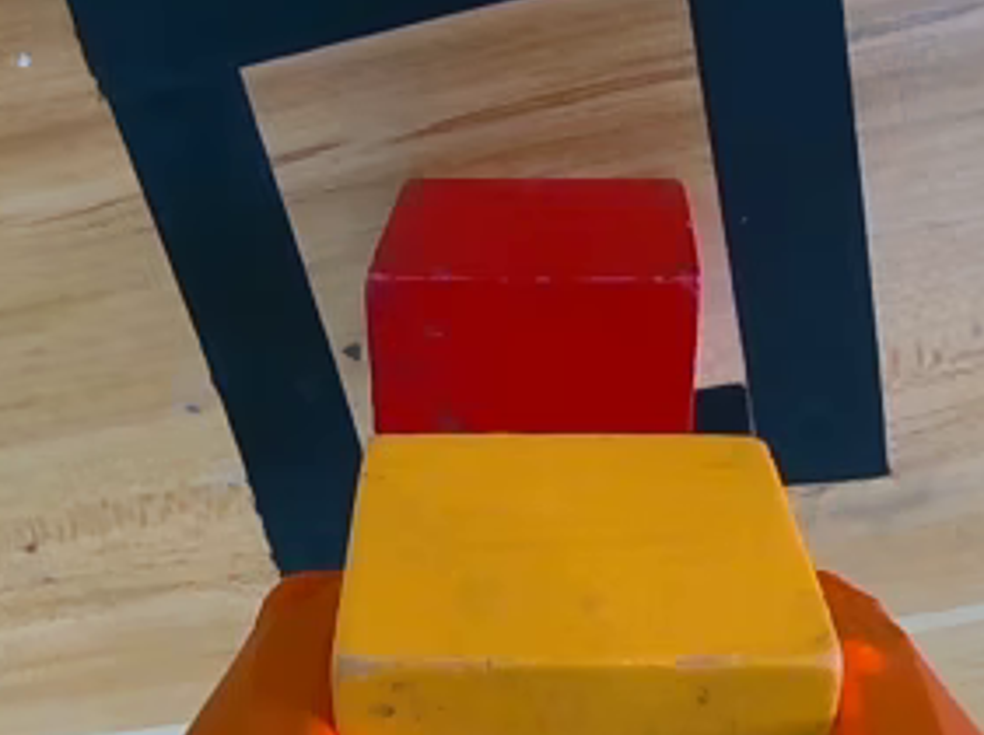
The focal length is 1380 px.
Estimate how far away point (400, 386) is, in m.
0.17
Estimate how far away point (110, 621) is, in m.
0.24
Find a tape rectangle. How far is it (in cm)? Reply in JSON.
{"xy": [751, 64], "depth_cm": 18.6}
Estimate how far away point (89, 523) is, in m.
0.23
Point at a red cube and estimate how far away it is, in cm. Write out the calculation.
Pixel: (534, 306)
Endpoints: (365, 306), (698, 306)
Apparent size = 698 − 365 = 333 px
True size ≈ 3.9 cm
Distance from the camera = focal length × true size / apparent size = 1380 × 3.9 / 333 = 16.2 cm
